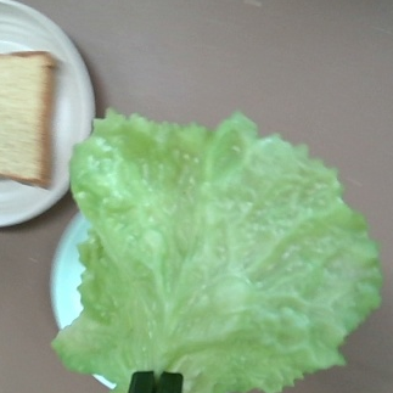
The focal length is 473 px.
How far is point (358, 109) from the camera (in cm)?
39.7
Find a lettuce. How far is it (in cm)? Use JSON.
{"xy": [218, 264], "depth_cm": 14.8}
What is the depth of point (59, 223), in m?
0.437
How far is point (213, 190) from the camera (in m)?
0.148
